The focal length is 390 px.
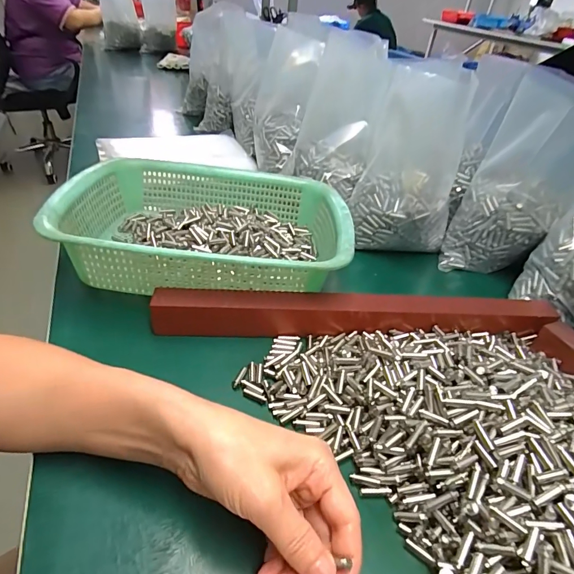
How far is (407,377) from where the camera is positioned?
30.2cm

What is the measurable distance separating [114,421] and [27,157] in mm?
2779

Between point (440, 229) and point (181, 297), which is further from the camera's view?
point (440, 229)

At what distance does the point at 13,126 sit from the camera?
2194mm

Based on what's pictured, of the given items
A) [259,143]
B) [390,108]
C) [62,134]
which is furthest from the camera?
[62,134]

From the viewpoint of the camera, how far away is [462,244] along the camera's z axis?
0.499 metres

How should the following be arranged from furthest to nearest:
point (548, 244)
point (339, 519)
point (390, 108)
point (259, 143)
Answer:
point (259, 143) > point (390, 108) > point (548, 244) > point (339, 519)

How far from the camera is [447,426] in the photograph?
27.1 centimetres

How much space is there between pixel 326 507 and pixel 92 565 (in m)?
0.139

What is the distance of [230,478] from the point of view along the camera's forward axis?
0.196 metres

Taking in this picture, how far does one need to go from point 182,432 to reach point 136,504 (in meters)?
0.084

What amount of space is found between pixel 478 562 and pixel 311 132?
0.513 metres

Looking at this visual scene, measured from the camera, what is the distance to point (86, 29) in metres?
1.994

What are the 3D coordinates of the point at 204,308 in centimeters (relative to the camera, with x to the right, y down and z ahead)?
(-7.4, 1.9, 34.8)

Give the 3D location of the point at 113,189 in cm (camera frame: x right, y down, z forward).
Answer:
(-21.5, -12.1, 47.8)

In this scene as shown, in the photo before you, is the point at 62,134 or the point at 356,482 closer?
the point at 356,482

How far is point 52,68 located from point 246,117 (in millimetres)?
1946

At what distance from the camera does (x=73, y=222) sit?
0.388m

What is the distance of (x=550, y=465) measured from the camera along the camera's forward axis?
23.9cm

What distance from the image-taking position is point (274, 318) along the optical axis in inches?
14.36

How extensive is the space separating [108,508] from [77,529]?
0.019 meters

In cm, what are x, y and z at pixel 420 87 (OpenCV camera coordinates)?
(15.7, -23.5, 45.3)
